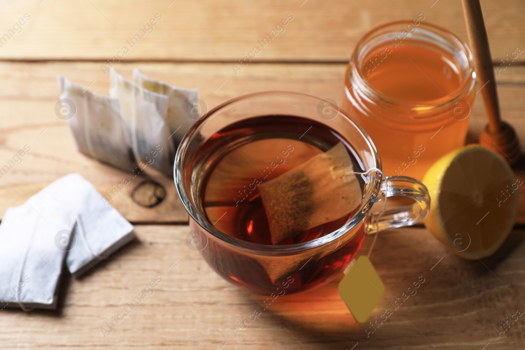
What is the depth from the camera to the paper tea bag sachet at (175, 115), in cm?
65.7
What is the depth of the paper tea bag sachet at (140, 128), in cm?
65.7
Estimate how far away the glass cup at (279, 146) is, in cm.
60.6
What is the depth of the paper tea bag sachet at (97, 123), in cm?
66.0
